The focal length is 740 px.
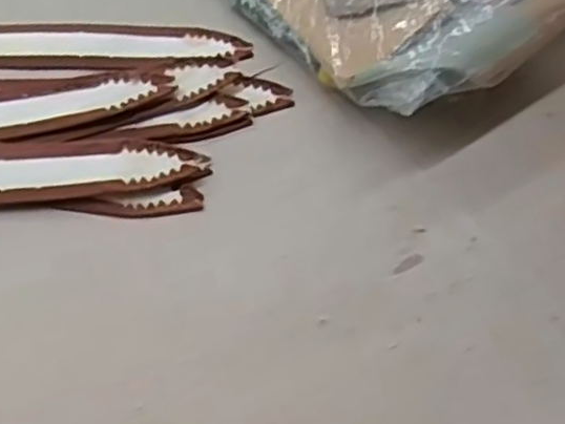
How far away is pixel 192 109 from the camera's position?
1.503 feet

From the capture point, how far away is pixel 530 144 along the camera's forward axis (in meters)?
0.489

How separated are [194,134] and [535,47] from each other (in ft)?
0.721

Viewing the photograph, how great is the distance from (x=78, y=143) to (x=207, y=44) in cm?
12.1

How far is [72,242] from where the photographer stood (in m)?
0.400

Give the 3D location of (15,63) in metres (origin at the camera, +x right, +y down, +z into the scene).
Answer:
(-0.172, -0.095, 0.469)

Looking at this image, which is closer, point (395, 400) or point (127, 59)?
point (395, 400)

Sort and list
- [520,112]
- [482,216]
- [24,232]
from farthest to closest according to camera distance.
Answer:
[520,112] → [482,216] → [24,232]

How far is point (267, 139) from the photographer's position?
461mm

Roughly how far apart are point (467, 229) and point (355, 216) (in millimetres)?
67

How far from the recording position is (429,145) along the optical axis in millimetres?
475

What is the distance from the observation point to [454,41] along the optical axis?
17.66 inches

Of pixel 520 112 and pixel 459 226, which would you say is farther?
pixel 520 112

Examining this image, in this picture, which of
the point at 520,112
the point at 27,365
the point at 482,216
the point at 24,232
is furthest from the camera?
the point at 520,112

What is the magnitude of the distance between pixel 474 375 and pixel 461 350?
14 mm

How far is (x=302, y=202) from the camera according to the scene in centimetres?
43.8

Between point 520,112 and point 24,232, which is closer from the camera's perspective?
point 24,232

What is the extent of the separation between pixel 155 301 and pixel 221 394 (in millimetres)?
62

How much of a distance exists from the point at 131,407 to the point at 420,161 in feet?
0.762

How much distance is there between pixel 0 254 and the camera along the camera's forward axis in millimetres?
395

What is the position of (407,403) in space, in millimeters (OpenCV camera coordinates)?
(62, 96, 366)

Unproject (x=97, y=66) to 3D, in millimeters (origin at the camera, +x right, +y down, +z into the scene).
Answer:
(-119, -93, 472)

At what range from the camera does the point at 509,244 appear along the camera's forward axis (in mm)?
433
